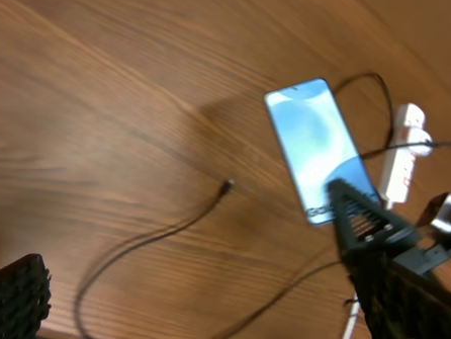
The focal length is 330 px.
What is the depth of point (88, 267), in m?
0.44
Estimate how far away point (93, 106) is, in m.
0.44
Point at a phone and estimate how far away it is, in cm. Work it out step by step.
Location: (319, 148)
Opposite edges: (286, 162), (349, 135)
Size in the image = sqrt((349 - 286)**2 + (162 - 135)**2) = 69 px
True size ~ 7.5 cm
Depth = focal length * true size / size in the image = 330 * 7.5 / 69 = 35.9 cm
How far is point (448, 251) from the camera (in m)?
0.29
